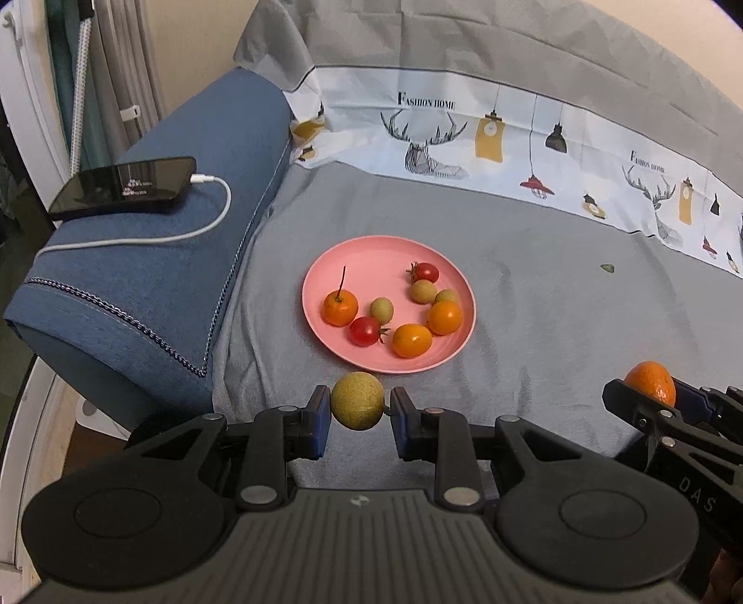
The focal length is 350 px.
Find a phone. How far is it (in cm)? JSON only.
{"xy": [153, 185], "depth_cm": 26.6}
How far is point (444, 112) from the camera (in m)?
0.615
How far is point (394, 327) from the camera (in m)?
0.387
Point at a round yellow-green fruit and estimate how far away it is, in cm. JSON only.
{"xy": [357, 395], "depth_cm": 13.7}
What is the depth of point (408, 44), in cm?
53.5
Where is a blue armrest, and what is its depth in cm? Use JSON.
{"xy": [127, 324], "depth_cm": 21.5}
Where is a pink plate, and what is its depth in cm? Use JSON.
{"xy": [375, 260], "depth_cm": 44.2}
